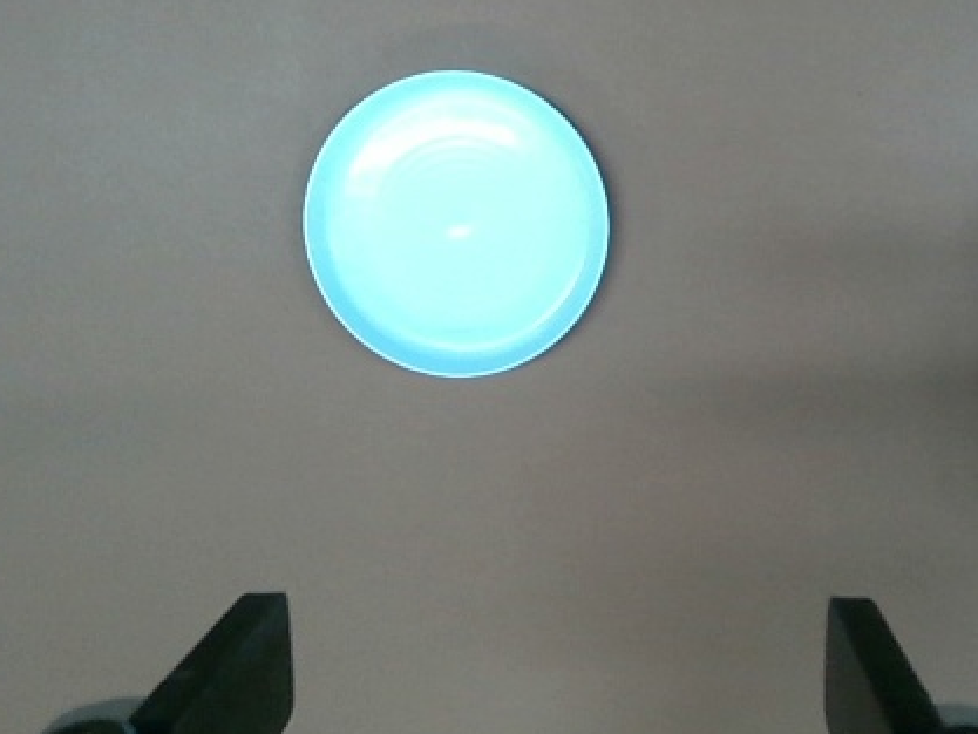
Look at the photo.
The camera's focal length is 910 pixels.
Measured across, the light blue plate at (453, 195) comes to 19 centimetres.
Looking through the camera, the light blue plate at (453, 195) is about 56 centimetres away.
